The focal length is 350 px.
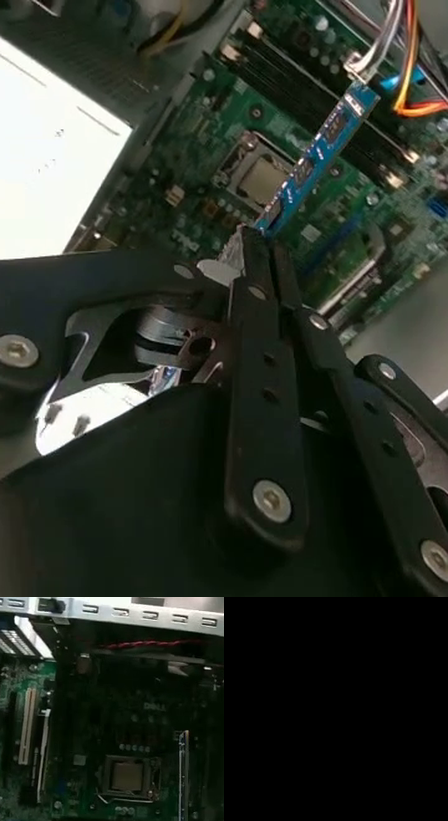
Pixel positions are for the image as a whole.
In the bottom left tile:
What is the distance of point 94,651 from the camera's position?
27.8cm

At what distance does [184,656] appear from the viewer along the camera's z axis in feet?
0.91

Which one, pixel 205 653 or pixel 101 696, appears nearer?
pixel 205 653

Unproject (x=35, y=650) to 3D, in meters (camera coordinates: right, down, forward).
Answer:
(-0.082, -0.062, 0.404)

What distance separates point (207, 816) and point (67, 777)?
171 mm

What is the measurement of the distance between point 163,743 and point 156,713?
0.04 meters

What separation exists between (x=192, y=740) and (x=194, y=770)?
3.5 cm

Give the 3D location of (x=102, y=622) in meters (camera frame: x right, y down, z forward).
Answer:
(-0.006, -0.063, 0.266)

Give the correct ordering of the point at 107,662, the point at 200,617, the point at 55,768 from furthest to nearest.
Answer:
the point at 55,768 → the point at 107,662 → the point at 200,617

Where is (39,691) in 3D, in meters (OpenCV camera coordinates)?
(-0.082, -0.019, 0.420)

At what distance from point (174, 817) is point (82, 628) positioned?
0.762ft

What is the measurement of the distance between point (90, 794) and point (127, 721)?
94mm

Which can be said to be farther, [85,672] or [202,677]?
[85,672]

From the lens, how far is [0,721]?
419 mm

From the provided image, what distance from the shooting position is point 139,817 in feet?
1.27

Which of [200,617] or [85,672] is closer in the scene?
[200,617]

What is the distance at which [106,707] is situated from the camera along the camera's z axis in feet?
1.36

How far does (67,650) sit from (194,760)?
0.607 feet

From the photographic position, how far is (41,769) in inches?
13.19

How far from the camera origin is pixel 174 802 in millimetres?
389

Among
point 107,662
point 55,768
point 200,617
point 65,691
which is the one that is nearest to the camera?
point 200,617

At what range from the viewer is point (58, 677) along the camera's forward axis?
36.1cm

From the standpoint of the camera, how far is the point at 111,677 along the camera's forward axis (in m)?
0.39
